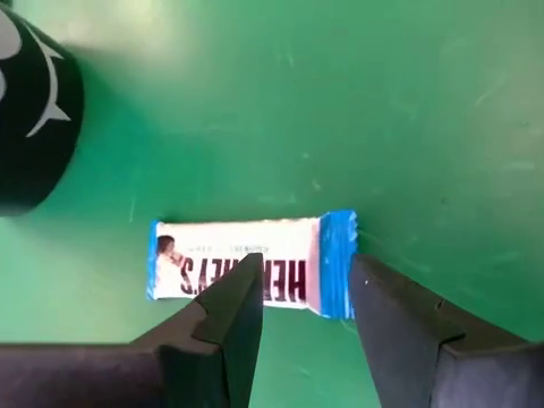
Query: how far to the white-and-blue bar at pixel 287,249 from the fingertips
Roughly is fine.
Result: 14 mm
